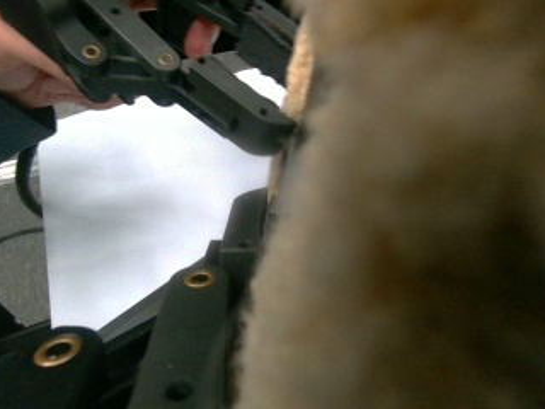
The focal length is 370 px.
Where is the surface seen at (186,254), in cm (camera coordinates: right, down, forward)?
(-7.2, 4.2, 30.9)

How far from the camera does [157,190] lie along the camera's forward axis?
34.8 centimetres

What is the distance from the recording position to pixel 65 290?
294mm

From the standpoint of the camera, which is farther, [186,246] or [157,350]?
[186,246]

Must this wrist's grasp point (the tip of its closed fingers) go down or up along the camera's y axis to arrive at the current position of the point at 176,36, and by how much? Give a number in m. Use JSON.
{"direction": "up", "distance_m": 0.086}

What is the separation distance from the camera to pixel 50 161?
372 mm

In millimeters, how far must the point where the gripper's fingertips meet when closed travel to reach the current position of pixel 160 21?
126

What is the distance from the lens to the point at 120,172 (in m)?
0.362

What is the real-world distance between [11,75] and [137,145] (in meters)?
0.197

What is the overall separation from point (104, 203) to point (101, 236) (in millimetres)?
35

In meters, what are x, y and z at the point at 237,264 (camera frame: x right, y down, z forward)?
(-0.008, 0.013, 0.082)

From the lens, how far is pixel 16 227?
1.042 metres

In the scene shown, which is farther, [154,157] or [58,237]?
[154,157]

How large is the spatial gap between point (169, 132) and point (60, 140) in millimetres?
115

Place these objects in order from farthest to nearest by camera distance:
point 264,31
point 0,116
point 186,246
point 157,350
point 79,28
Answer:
point 186,246 → point 0,116 → point 264,31 → point 79,28 → point 157,350

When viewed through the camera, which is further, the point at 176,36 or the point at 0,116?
the point at 0,116

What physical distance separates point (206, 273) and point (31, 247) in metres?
1.141

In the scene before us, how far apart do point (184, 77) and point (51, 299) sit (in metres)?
0.251

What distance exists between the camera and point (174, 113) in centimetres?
40.8

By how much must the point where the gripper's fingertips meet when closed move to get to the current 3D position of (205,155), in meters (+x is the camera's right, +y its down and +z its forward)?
(-0.076, -0.055, 0.260)

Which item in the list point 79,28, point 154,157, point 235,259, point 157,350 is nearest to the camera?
point 157,350

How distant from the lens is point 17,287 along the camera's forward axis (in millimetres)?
951

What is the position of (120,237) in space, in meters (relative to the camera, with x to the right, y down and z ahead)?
(-0.132, 0.029, 0.320)

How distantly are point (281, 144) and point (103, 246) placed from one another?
247 mm

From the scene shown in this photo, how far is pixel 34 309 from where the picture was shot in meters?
0.919

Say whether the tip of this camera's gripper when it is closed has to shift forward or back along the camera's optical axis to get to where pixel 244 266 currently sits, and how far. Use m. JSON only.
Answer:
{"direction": "back", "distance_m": 0.030}

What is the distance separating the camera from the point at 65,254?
312mm
